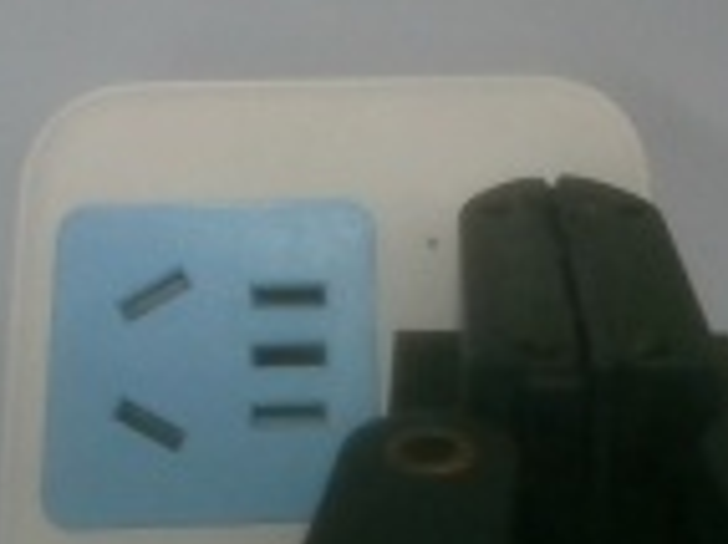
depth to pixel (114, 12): 16 centimetres
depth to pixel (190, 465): 12 centimetres
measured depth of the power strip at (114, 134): 13 centimetres
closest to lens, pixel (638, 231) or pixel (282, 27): Pixel (638, 231)
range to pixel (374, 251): 12 centimetres
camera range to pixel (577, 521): 8 centimetres
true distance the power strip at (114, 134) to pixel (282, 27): 4 centimetres
